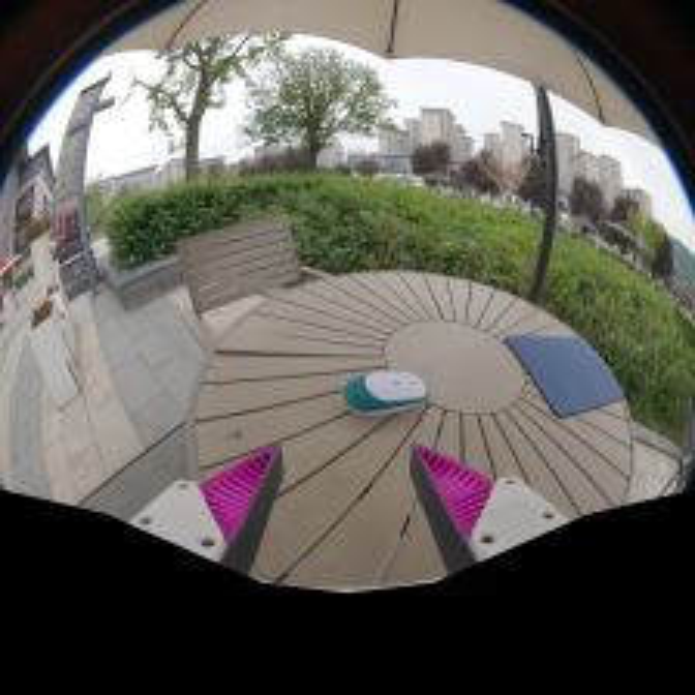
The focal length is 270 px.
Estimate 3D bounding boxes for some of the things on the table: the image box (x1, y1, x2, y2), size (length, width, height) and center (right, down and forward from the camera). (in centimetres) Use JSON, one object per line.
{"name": "teal and white mouse", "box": [344, 372, 428, 416], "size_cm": [9.7, 4.7, 2.9], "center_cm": [4.8, 5.7, 31.4]}

